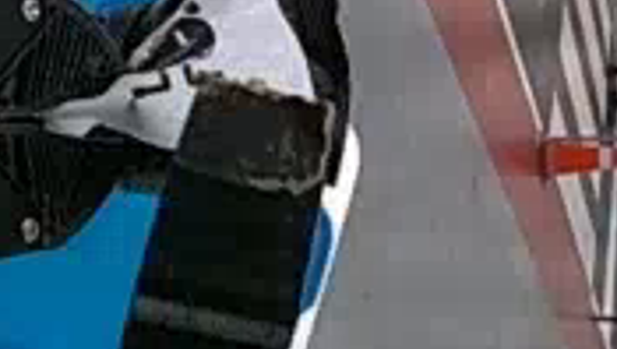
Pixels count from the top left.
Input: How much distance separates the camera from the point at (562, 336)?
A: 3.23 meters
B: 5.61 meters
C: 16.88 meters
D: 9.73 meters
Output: B
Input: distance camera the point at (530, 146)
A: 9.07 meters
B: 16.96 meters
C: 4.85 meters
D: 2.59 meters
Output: C
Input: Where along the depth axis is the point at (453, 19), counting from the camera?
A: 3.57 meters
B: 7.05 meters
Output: A
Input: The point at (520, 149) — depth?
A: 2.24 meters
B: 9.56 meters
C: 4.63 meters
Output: C
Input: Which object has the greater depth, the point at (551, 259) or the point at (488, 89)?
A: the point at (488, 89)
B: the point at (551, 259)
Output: B
